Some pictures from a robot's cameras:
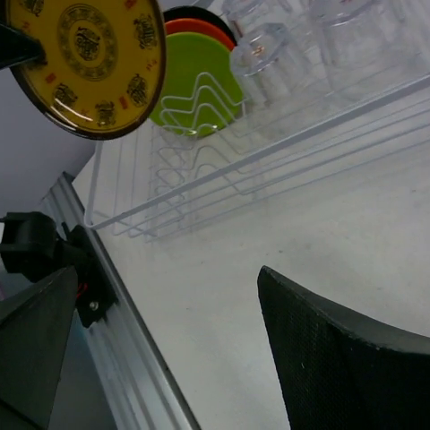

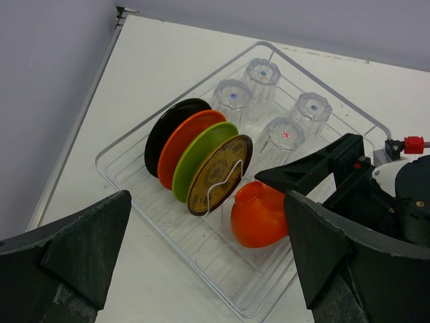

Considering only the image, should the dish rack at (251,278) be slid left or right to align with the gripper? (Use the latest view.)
left

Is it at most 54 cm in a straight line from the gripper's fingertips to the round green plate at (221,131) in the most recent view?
Yes

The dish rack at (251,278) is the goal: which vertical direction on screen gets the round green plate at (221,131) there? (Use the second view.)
down

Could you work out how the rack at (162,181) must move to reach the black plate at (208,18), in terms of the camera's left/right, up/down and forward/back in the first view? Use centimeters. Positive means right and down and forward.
6.0, -19.6, -11.1

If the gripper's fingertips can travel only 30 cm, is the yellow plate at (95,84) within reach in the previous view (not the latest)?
Yes

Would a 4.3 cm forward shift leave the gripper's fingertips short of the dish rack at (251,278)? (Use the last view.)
Yes

